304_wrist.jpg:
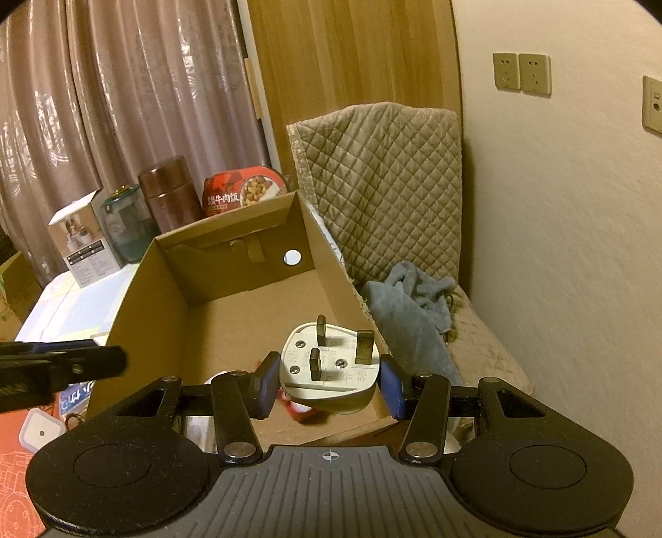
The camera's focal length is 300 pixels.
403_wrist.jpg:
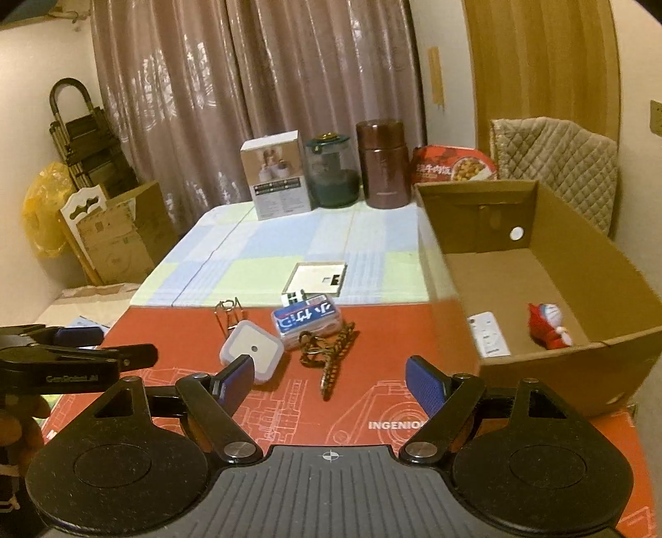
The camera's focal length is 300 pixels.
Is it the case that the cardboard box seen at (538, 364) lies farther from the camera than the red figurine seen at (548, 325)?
no

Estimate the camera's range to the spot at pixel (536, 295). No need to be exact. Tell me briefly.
Somewhere near 0.37 m.

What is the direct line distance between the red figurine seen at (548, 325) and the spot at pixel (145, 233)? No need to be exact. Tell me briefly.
roughly 1.34 m

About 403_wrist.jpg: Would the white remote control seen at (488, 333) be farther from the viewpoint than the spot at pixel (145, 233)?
no

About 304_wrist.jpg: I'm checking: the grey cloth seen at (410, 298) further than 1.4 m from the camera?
no

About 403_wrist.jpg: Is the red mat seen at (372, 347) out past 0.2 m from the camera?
yes

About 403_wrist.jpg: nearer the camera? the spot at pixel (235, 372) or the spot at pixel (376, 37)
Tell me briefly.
That's the spot at pixel (235, 372).

